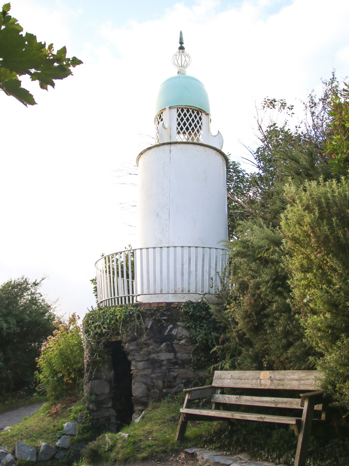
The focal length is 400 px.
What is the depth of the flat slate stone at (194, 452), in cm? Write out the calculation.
Edges: (184, 450), (207, 450)
Real size ≈ 28.9 cm
Apparent size = 207 - 184 = 23 px
Distance from the camera = focal length * real size / apparent size = 400 * 28.9 / 23 = 502.6 cm
